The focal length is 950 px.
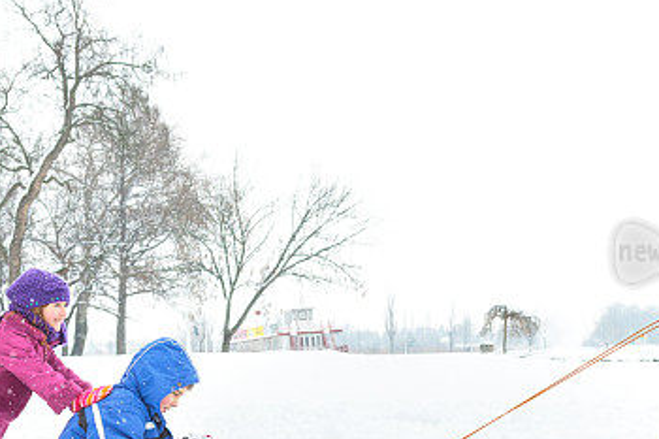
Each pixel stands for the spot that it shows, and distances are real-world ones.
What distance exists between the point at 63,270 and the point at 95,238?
1.24m

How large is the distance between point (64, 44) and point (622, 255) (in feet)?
63.6

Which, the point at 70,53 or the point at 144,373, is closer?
the point at 144,373

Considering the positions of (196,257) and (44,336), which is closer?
(44,336)

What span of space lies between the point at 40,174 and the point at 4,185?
2830 millimetres

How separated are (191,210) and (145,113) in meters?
3.63

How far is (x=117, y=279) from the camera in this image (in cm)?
2679

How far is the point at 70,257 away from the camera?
26.1m

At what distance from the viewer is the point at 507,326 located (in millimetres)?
26905

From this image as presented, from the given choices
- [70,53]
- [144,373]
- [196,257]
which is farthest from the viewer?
[196,257]

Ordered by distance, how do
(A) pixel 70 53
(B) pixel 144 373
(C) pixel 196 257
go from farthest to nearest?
(C) pixel 196 257, (A) pixel 70 53, (B) pixel 144 373

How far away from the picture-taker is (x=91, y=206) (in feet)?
86.7

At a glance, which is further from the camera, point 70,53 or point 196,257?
point 196,257

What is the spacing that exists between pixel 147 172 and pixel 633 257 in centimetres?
2099

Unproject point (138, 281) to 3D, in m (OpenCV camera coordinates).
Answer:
(-5.42, 1.75, 26.67)

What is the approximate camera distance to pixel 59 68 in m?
23.1

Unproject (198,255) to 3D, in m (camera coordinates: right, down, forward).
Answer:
(-4.02, 1.09, 28.93)

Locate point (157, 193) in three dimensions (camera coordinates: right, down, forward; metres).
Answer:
(-4.82, -0.74, 26.41)

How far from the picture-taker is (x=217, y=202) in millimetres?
32536

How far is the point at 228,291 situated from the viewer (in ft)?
114

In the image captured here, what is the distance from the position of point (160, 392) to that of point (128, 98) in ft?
64.2

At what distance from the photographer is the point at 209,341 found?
37.2m

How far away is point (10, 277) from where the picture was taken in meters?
22.2
